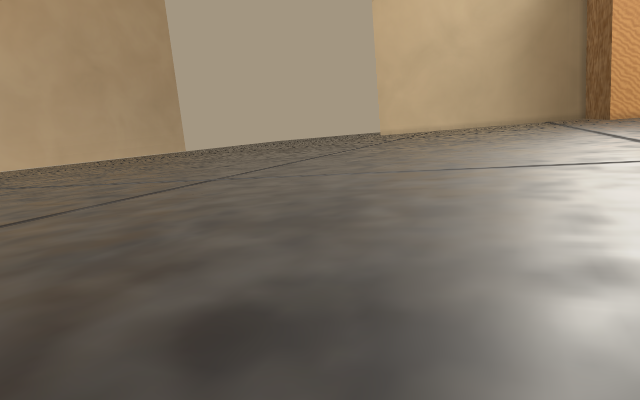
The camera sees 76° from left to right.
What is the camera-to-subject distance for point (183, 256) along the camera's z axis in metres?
0.219

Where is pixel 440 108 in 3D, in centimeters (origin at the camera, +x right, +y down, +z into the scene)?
(77.5, -58.9, 265.4)

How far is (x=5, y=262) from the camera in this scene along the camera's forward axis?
24.2 centimetres

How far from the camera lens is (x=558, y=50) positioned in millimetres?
2334

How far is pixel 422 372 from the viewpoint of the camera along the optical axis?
9.8 cm

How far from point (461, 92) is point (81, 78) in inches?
103.00

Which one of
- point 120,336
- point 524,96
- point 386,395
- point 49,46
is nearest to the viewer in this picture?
point 386,395

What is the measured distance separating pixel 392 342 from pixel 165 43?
160.09 inches

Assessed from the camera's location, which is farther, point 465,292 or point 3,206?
point 3,206

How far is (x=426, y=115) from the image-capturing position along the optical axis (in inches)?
106.20

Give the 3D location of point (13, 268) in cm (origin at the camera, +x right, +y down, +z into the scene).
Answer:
(-16.8, 3.8, 22.7)

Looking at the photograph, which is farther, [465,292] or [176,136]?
[176,136]

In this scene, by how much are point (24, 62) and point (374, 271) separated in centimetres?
319.6

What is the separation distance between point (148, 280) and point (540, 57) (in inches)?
106.74

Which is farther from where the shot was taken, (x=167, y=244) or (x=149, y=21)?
(x=149, y=21)

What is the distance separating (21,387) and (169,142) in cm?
383.7

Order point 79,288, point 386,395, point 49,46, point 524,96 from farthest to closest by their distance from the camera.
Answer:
point 49,46, point 524,96, point 79,288, point 386,395

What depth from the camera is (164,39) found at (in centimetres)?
364.8

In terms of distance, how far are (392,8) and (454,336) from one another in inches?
113.48

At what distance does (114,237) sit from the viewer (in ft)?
0.931

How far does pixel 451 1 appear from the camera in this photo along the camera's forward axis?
98.96 inches

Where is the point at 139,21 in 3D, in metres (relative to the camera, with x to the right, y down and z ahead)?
(-1.490, -1.473, 3.404)

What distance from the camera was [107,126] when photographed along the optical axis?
10.241 feet
